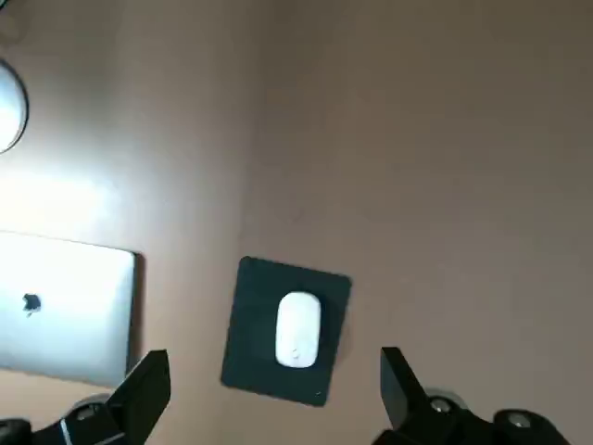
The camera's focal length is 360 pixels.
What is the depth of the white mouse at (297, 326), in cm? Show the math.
True span ≈ 10.9 cm
Edge pixels: (296, 367), (299, 292)
Span in the image = √((299 - 296)² + (367 - 292)²) = 75 px
Distance from the camera = focal length × true span / span in the image = 360 × 10.9 / 75 = 52.3 cm
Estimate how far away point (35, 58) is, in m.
0.506
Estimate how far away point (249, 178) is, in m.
0.504
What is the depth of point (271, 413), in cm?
54.7
